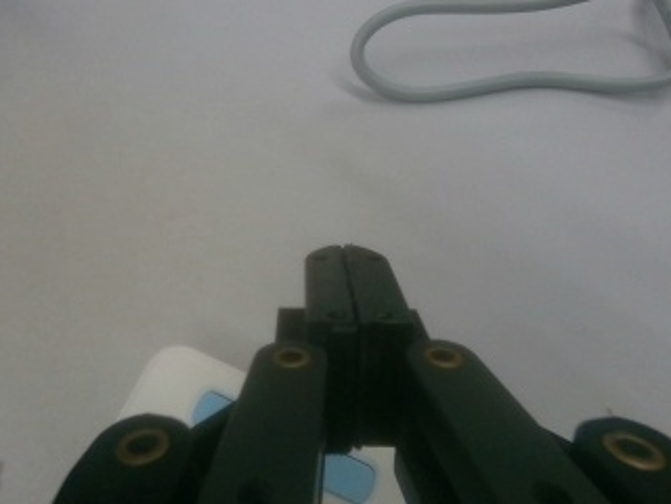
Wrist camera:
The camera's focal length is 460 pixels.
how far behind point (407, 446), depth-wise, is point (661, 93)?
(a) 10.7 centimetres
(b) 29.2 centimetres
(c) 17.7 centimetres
(c) 17.7 centimetres
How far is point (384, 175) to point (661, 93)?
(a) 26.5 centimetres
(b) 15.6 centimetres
(b) 15.6 centimetres
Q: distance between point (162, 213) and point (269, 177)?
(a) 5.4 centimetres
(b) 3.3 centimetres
(a) 5.4 centimetres
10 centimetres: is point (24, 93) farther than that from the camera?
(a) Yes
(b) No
(a) Yes
